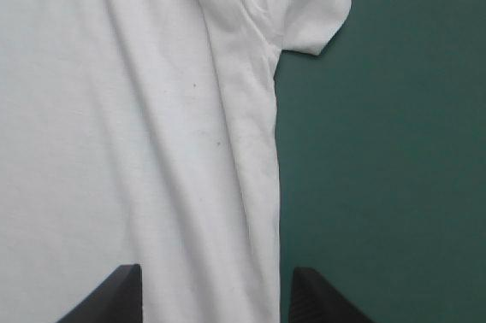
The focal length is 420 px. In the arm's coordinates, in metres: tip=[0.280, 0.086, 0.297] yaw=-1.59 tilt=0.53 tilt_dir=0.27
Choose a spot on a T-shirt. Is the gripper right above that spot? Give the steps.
T-shirt: pixel (68, 128)
Where the gripper would land: (253, 266)
Offset right in the picture ≈ -0.156 m
Offset up in the picture ≈ 0.110 m
Picture right, in the arm's axes = (cos(yaw), sin(yaw)) = (cos(-1.59), sin(-1.59)) = (-0.019, -1.000)
Picture up, in the arm's axes = (-sin(yaw), cos(yaw)) = (1.000, -0.019)
Move = offset right × picture right + offset up × picture up = -0.156 × (-0.019, -1.000) + 0.110 × (1.000, -0.019) = (0.113, 0.154) m
Target = tip + move = (0.280, 0.086) + (0.113, 0.154) = (0.393, 0.240) m
Length of the move = √(0.113² + 0.154²) = 0.191 m
Lined up (within 0.02 m)? 0.191 ≥ 0.02, so no
